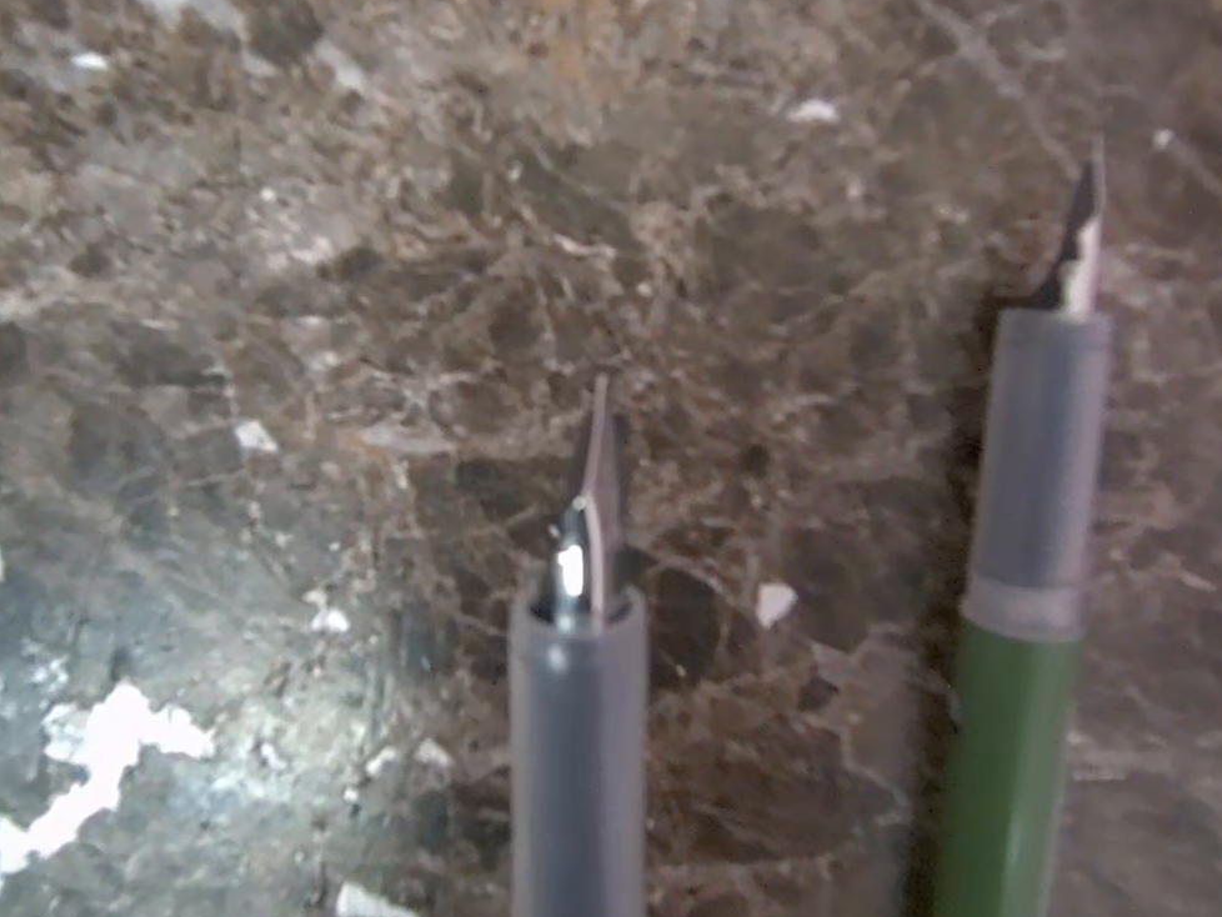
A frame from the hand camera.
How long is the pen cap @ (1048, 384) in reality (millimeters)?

I'd say 31 mm.

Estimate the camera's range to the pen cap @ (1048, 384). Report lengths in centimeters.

8.4 cm, roughly.

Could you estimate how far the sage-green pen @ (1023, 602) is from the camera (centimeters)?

Approximately 8.7 cm.

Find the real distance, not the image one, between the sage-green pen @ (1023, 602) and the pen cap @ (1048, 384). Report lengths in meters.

0.021 m

